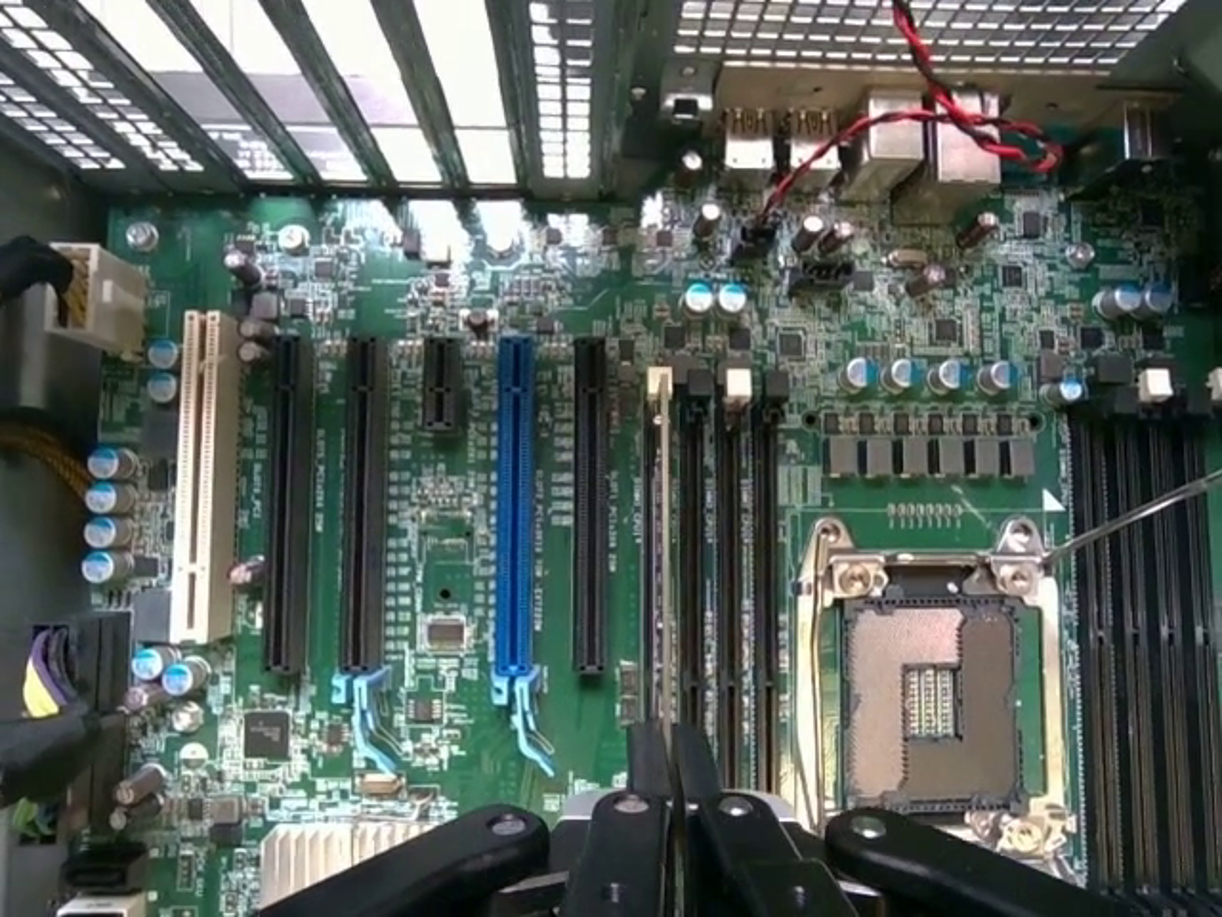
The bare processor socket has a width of 4.8 centimeters.
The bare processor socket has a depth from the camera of 21.0 centimeters.
